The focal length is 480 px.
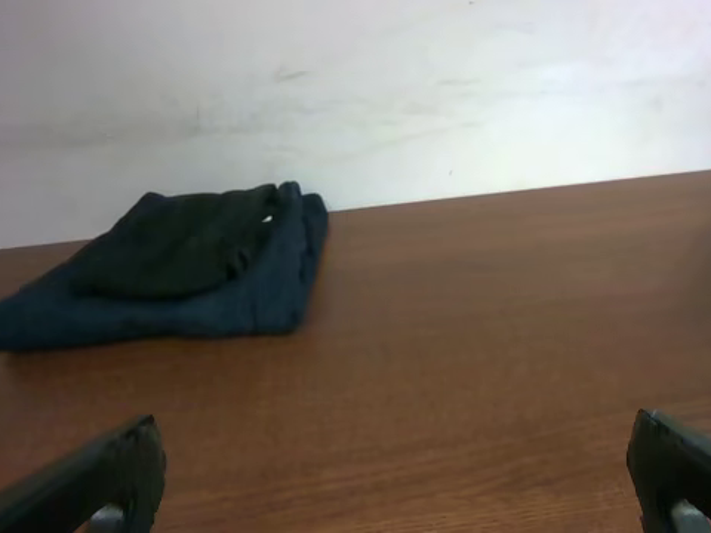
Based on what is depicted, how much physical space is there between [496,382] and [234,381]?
0.638 feet

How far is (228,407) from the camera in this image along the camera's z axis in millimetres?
348

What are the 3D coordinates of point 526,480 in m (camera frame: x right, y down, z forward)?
(0.098, 0.123, 0.266)

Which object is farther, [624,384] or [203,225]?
[203,225]

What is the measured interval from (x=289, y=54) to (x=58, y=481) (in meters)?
0.545

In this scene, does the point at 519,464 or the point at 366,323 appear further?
the point at 366,323

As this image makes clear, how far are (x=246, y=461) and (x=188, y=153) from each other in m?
0.410

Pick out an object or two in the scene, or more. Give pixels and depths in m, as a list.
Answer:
- white wall [399,89]: 0.564 m

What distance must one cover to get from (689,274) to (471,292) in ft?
0.663

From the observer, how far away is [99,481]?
7.9cm

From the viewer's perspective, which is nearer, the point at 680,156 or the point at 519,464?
the point at 519,464

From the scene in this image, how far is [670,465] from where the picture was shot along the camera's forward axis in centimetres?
7.6

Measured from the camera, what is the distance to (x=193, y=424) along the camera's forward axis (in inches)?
13.37

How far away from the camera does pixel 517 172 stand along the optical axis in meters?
0.614

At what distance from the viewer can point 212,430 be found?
0.332 m

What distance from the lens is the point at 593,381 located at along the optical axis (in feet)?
1.057

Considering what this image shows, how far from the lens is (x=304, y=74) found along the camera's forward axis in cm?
55.6

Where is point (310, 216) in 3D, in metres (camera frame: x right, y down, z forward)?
(-0.051, -0.057, 0.562)
